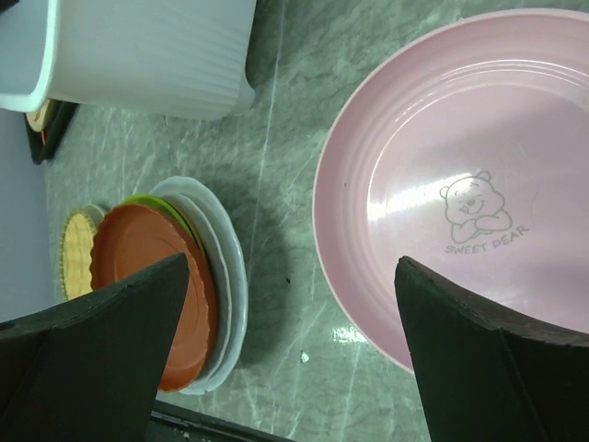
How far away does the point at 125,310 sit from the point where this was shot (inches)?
~3.9 inches.
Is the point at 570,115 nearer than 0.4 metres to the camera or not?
Yes.
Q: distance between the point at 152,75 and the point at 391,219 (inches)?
~7.5 inches.
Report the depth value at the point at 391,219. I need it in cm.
~24.8 centimetres.
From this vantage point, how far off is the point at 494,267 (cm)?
~20.6 centimetres.
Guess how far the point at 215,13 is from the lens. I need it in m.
~0.270 metres.
